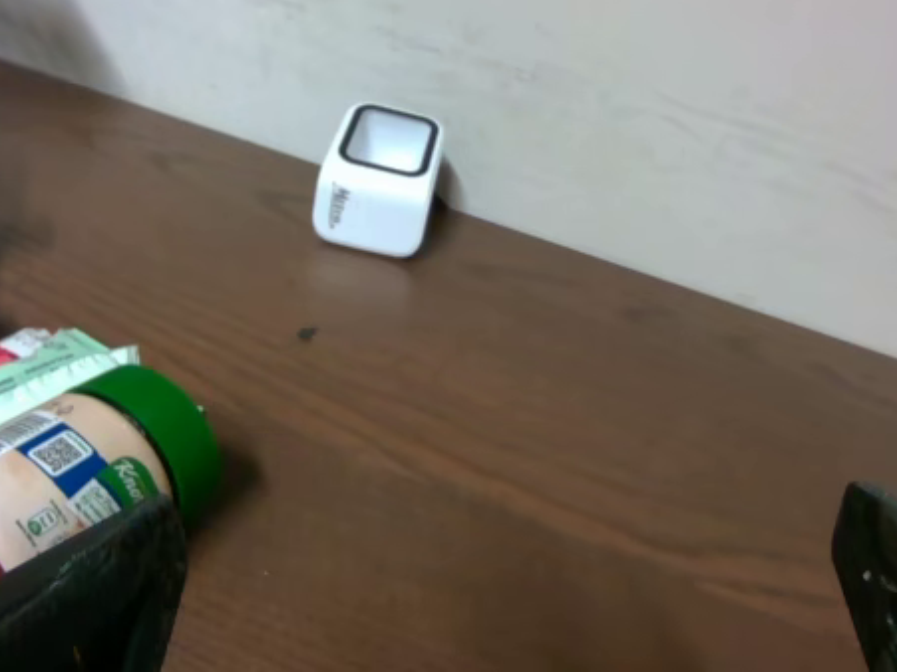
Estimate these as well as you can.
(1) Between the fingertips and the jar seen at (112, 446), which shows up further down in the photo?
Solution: the fingertips
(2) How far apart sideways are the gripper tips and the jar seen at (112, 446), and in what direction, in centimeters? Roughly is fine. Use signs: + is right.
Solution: -13
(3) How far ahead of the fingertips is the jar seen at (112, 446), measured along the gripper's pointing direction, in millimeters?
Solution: 109
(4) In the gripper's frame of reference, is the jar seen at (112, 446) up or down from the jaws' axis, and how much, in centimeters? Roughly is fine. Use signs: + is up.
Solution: -6
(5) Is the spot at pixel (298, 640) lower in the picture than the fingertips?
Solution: yes
